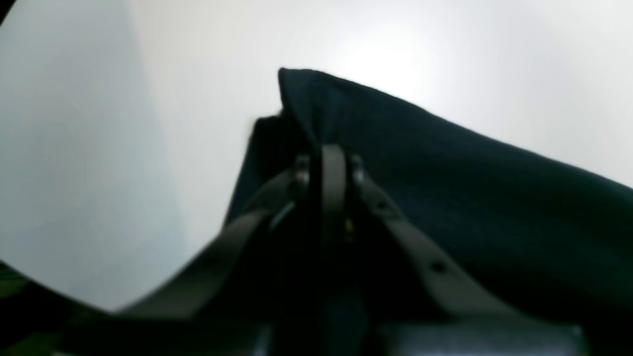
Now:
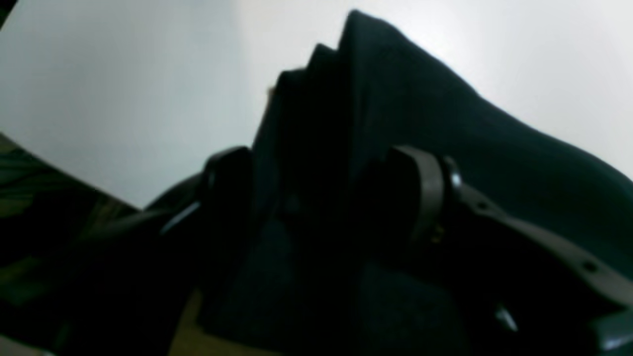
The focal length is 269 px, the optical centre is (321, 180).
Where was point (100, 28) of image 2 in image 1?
[15, 110]
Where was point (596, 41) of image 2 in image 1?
[518, 41]
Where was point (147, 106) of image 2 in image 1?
[65, 178]
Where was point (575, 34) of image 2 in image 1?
[496, 38]
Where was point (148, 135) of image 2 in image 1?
[68, 207]
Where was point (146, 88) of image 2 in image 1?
[63, 160]
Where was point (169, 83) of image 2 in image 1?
[87, 152]
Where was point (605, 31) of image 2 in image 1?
[526, 30]
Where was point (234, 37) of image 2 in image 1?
[149, 97]
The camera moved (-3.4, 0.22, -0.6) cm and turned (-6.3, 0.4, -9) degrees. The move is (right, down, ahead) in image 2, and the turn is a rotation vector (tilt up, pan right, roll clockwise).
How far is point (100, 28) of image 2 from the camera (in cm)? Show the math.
Same point in image 1: (15, 110)
Lens distortion: too large to triangulate
Estimated depth ~ 12.1 cm
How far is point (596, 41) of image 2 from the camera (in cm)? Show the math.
Same point in image 1: (518, 41)
Lens distortion: too large to triangulate
Estimated depth ~ 15.6 cm
